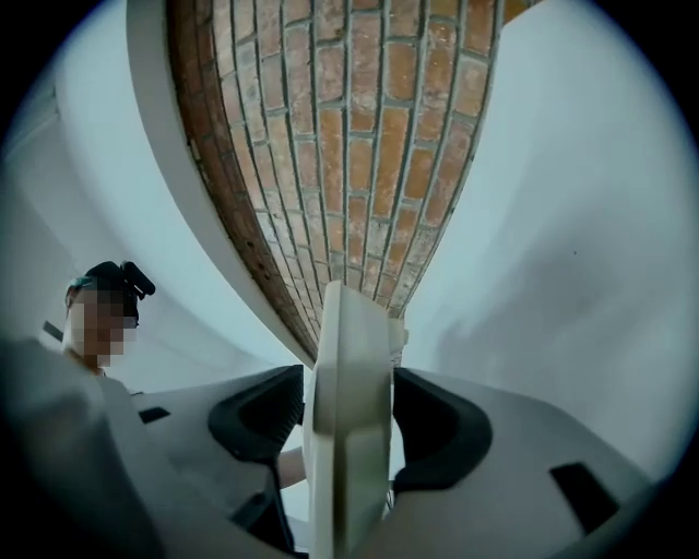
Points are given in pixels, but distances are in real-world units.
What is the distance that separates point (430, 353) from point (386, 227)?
0.32 metres

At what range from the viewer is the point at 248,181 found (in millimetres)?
351

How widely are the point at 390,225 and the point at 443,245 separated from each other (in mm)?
134

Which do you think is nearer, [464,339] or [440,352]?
[464,339]

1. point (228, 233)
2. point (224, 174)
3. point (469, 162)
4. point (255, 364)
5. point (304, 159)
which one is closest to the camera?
point (469, 162)

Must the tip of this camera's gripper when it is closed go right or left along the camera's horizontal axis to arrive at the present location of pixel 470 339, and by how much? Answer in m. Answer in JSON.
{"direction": "right", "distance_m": 0.196}

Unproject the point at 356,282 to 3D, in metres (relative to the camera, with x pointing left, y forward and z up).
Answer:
(-0.021, 0.568, 0.007)

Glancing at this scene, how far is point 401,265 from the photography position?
1.501 feet

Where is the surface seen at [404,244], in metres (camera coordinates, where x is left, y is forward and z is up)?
(-0.137, 0.399, 0.102)

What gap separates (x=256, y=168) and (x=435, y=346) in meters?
0.60

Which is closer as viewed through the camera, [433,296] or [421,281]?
[433,296]

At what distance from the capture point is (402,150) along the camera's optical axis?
0.788ft

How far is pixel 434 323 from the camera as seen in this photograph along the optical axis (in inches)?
14.36

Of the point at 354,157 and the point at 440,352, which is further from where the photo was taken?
the point at 440,352

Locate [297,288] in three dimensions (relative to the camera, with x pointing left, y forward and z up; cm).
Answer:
(23.1, 69.9, -2.0)

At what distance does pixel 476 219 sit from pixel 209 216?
673 millimetres

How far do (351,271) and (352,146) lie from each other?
349 millimetres

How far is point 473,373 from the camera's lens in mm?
190

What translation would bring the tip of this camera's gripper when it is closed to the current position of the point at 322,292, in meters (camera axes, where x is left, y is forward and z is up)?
(0.108, 0.565, 0.021)

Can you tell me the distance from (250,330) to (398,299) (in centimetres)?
98.2

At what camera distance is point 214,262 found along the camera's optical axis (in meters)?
0.45

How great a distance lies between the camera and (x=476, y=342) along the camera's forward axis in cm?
20.3

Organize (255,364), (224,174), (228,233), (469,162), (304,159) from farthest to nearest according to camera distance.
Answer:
(255,364) > (228,233) > (224,174) > (304,159) > (469,162)

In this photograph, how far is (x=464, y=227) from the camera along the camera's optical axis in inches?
10.52

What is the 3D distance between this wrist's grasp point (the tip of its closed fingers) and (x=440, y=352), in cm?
29.2

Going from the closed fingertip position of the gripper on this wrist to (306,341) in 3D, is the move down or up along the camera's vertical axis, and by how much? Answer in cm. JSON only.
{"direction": "down", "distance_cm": 43.1}

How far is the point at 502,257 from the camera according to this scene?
0.573 feet
